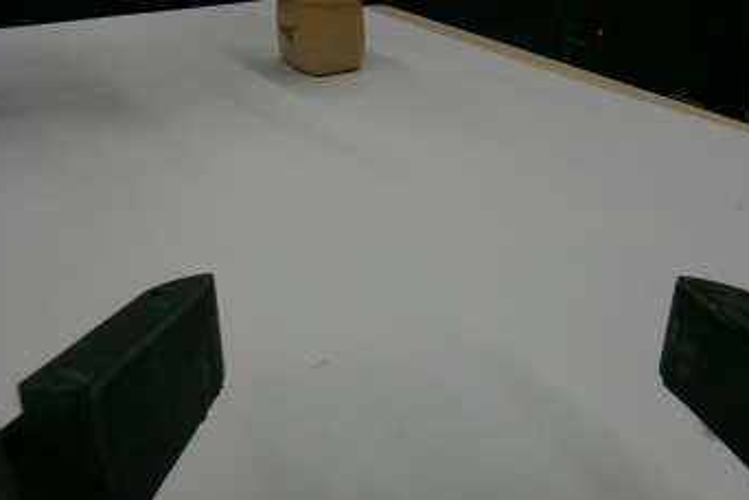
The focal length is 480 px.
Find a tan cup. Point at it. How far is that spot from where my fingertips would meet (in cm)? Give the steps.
Where the fingertips would meet: pixel (437, 299), depth ≈ 11.2 cm
Tan cup: pixel (320, 25), depth ≈ 38.9 cm
Ahead = object depth − fingertip depth = 38.9 − 11.2 = 27.7 cm
Right of the fingertips ≈ -7.3 cm
Down from the fingertips ≈ -20.5 cm
Straight-line distance = √(ahead² + right² + down²) = √(27.7² + (-7.3)² + (-20.5)²) = 35.2 cm
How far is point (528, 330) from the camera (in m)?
0.199
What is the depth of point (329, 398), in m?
0.170
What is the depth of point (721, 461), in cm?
15.8
